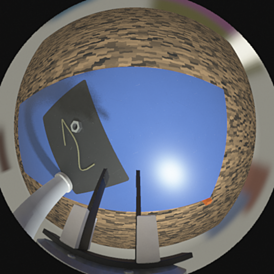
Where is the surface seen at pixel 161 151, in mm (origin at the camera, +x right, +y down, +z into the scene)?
(70, 41, 249)

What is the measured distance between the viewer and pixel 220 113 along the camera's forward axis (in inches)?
9.45

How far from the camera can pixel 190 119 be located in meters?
0.242

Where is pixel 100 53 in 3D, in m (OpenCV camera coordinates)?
(-0.602, -1.377, 0.958)

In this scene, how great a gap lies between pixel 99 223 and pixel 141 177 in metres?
2.307

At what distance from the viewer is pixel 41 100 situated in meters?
0.223

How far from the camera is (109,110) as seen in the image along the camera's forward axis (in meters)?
0.237

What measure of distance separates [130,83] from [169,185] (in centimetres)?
34.2

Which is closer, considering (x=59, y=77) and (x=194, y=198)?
(x=194, y=198)

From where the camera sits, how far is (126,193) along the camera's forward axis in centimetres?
26.2

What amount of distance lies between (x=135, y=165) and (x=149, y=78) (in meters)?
0.261

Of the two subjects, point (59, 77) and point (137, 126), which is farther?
point (59, 77)

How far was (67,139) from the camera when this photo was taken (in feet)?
0.793

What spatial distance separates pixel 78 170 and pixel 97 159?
0.099 metres

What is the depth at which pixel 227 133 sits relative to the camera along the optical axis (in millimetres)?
1114

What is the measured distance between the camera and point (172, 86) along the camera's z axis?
231 mm

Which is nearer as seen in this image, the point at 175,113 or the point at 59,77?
the point at 175,113

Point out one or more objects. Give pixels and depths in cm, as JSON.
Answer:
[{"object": "nut", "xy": [74, 126], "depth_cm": 23.0}]
